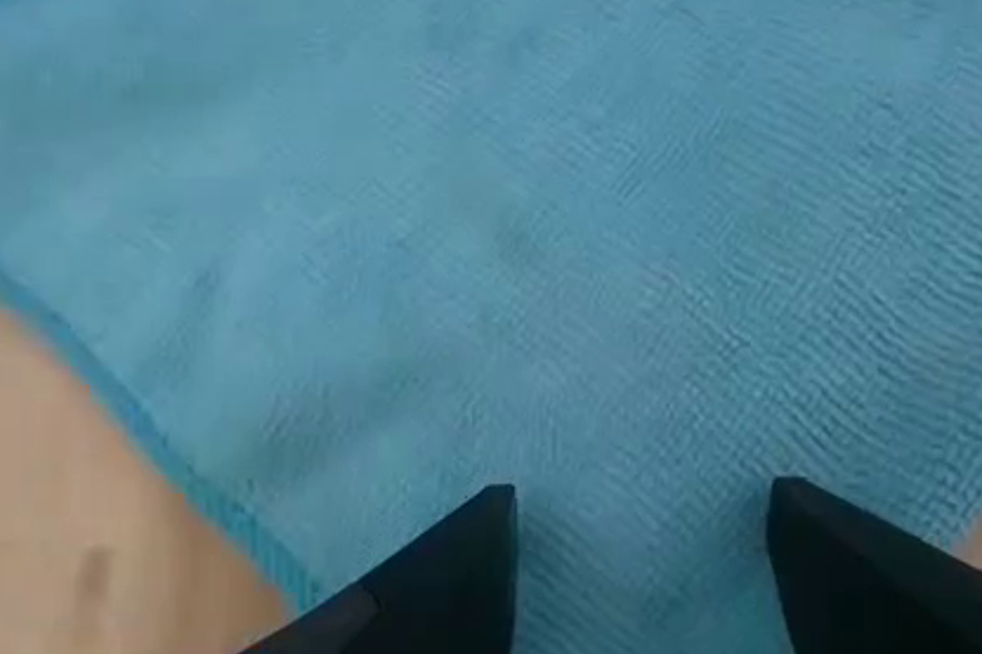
wrist-cam vertical offset from the gripper's centerline to the towel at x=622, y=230 (inches; use signs: + is up) = +1.4
estimated depth of the towel (inches) = 5.0
